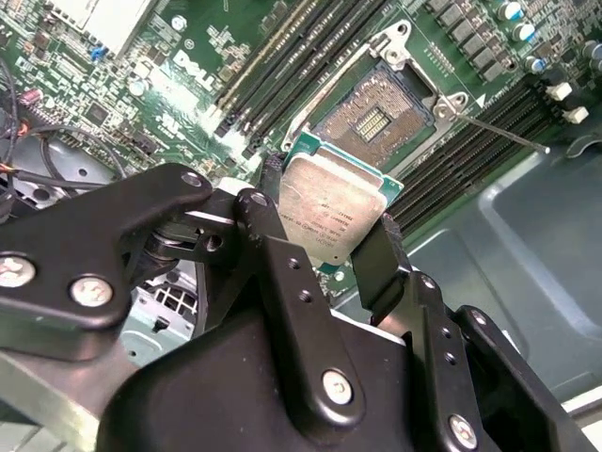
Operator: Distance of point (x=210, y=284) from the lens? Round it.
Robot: 4 inches
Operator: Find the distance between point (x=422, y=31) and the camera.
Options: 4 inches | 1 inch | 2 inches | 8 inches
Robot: 8 inches
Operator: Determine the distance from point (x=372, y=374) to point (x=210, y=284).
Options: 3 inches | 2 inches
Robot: 2 inches
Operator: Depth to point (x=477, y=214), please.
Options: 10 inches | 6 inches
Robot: 10 inches
